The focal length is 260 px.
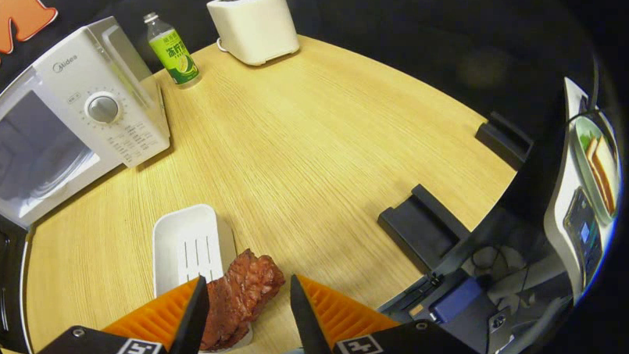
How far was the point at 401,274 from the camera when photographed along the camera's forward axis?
0.652 feet

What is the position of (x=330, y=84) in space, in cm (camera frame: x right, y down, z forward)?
(3.2, -16.3, 37.1)

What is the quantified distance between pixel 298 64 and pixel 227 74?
0.148 metres

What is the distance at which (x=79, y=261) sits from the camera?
0.217 meters

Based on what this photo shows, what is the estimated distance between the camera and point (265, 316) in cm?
18.7

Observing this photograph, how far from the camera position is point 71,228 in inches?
9.93

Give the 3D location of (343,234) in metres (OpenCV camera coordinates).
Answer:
(0.029, 0.061, 0.230)

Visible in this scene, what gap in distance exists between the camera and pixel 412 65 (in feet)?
2.233

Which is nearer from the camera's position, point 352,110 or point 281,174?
point 281,174

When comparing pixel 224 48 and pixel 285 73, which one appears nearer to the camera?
pixel 285 73

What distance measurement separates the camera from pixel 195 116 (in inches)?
14.70

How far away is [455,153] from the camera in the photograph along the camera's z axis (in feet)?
0.874

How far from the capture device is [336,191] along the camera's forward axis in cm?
25.8

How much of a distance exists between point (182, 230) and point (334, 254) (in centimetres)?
16.0

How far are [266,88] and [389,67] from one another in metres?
0.219

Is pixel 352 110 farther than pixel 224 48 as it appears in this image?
No

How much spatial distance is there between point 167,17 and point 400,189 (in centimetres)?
72.4
